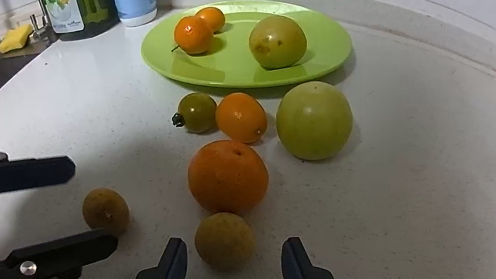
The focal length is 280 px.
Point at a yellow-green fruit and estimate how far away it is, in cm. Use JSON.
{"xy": [276, 41], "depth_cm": 21.4}
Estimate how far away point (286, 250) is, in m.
0.105
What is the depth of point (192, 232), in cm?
15.5
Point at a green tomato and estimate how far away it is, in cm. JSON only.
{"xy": [197, 112], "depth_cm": 19.0}
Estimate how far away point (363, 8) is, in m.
0.317
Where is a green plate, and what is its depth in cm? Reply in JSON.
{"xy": [327, 68], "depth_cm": 22.0}
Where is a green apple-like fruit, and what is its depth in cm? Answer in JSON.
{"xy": [313, 120], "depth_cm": 15.9}
